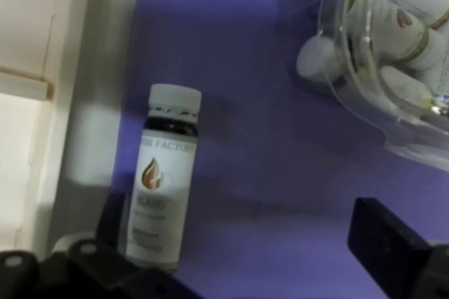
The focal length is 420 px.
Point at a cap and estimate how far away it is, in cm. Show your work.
Location: (319, 67)
Edges: (297, 69), (336, 54)
Span in pixels = √((336 - 297)² + (69 - 54)²) = 42 px
True span ≈ 2.0 cm
Depth = focal length · true span / span in pixels = 420 · 2.0 / 42 = 20.0 cm
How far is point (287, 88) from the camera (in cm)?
21.9
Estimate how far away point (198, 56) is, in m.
0.20
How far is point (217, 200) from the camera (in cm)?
20.9
